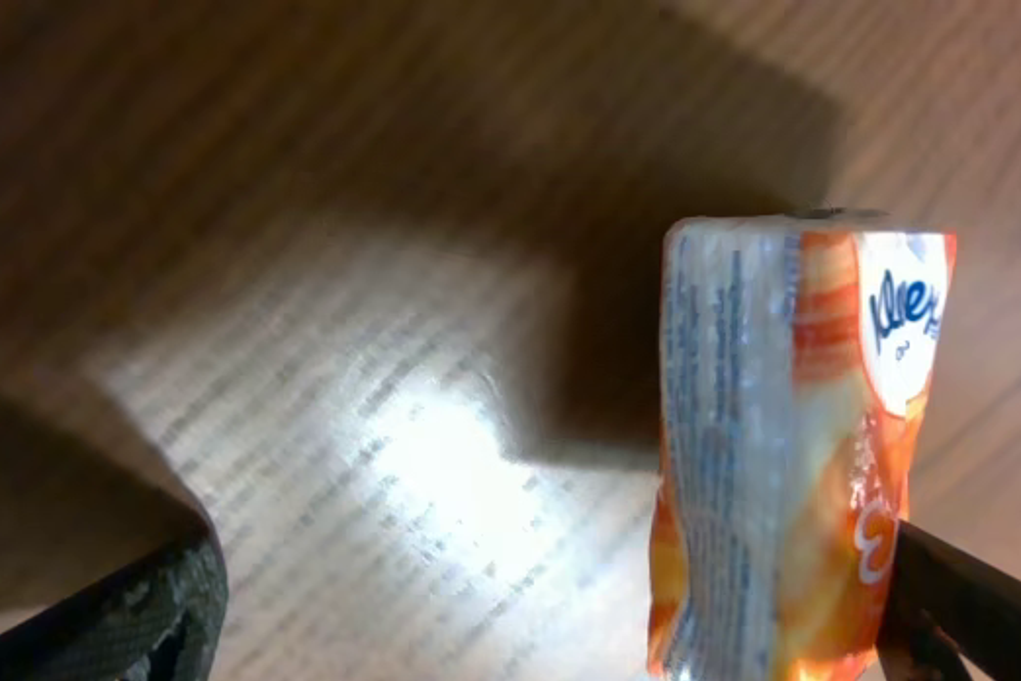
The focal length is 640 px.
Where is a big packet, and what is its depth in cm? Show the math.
Location: (804, 300)
Edges: (662, 452), (908, 468)
Size in pixels = √((908 - 662)² + (468 - 452)²) = 247 px
Physical size ≈ 3.2 cm
Distance = focal length · physical size / size in pixels = 640 · 3.2 / 247 = 8.3 cm
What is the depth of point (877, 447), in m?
0.078
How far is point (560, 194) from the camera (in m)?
0.098
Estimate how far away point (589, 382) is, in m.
0.115
